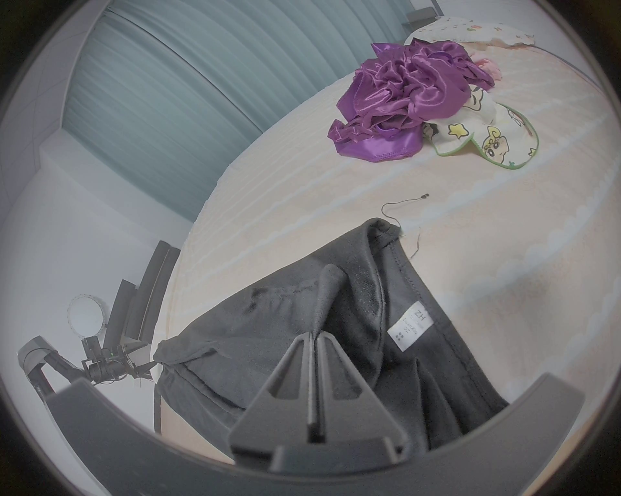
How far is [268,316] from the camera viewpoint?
17.3 centimetres

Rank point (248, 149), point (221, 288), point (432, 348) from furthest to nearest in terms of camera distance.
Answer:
point (248, 149) → point (221, 288) → point (432, 348)

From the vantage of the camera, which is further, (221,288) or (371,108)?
(221,288)

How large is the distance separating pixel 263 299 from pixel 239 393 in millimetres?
118

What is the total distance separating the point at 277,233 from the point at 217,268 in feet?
0.614

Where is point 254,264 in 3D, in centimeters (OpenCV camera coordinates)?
(-8.8, 2.6, 25.5)

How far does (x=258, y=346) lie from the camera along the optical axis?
0.161m

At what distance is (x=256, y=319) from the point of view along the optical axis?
182 mm

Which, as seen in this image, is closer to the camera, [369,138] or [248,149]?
[369,138]

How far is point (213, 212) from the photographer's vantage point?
625 millimetres

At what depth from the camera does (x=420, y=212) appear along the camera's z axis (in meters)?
0.138

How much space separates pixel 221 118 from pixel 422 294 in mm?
1783

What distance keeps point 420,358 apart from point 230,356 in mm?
210

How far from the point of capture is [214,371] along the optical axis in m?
0.185

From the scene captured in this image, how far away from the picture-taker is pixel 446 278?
0.102 m

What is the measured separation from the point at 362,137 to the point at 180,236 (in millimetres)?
2513

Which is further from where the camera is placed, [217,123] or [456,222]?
[217,123]

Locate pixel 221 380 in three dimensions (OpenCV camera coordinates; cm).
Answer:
(-11.7, 17.5, 16.9)

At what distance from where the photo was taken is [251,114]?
114.2 cm

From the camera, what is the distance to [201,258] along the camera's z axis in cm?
44.5

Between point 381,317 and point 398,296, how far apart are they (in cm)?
2.1

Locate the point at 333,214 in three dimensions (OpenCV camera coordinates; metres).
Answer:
(0.029, -0.041, 0.204)

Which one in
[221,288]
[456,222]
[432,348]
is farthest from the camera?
[221,288]
